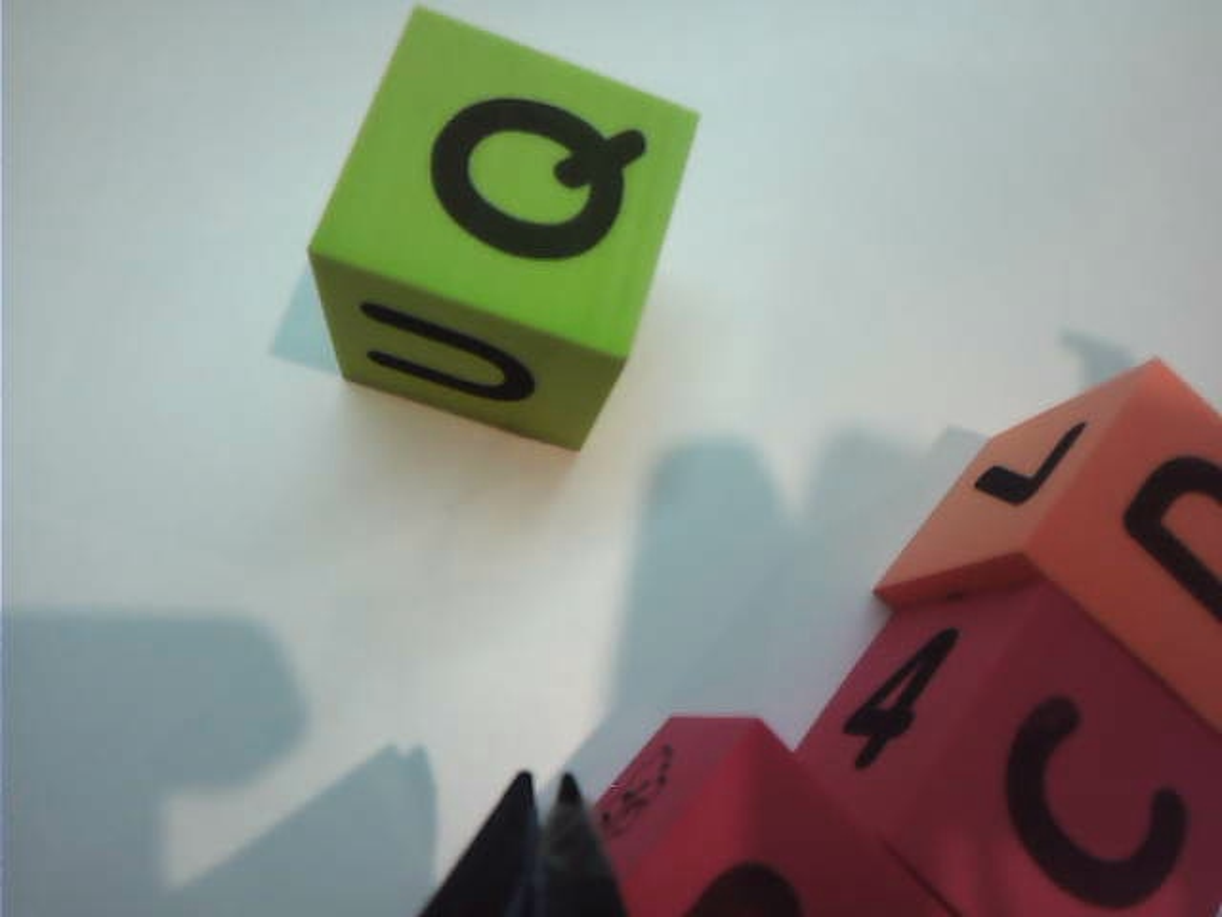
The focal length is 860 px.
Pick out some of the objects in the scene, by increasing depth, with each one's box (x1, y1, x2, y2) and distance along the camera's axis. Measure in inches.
- red letter cube: [598, 718, 947, 917]; 4.8 in
- red letter cube: [796, 583, 1222, 917]; 5.3 in
- green letter cube: [309, 10, 697, 449]; 5.5 in
- orange letter cube: [876, 361, 1222, 732]; 6.0 in

